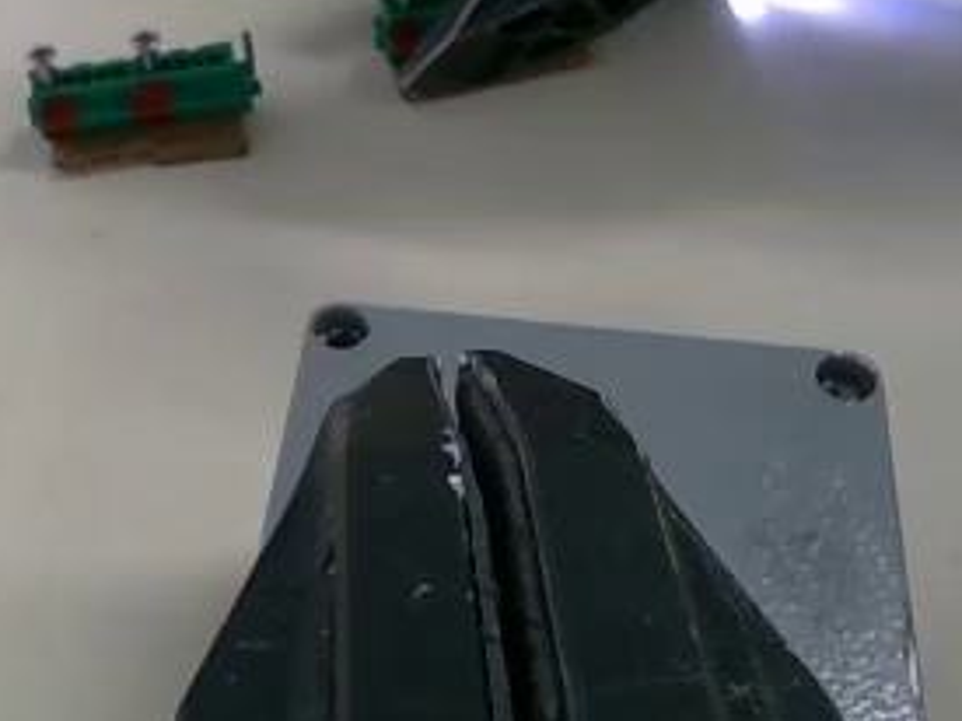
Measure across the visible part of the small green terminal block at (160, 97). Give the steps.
Actual size ≈ 4.9 cm
Opposite edges: (28, 107), (259, 91)
Size in the image = √((259 − 28)² + (107 − 91)²) = 232 px
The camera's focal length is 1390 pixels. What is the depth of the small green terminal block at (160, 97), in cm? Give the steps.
Depth = focal length × actual size / size in the image = 1390 × 4.9 / 232 = 29.4 cm
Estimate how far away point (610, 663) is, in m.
0.06
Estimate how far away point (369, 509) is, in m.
0.07
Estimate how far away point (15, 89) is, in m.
0.32
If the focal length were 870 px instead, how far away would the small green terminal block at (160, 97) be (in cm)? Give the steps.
Depth = focal length × actual size / size in the image = 870 × 4.9 / 232 = 18.4 cm
